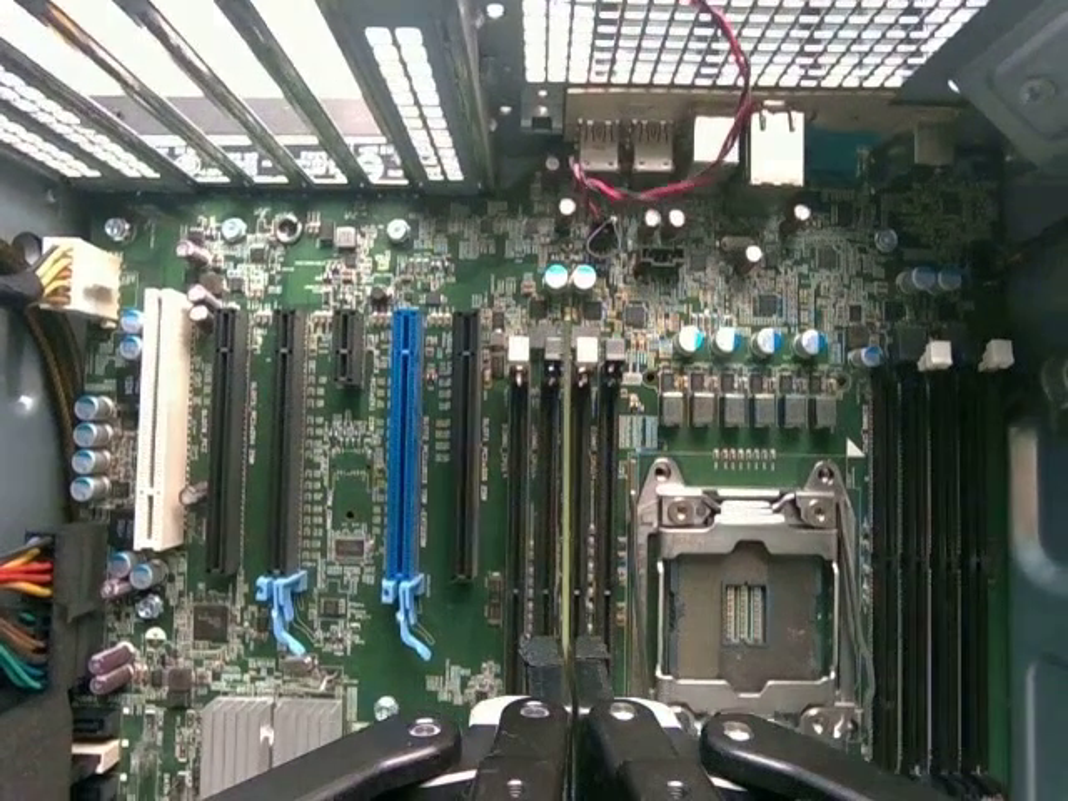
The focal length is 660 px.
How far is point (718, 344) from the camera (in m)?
0.221
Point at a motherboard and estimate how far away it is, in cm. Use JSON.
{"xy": [443, 449], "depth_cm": 22.9}
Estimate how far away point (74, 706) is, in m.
0.223
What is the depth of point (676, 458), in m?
0.227
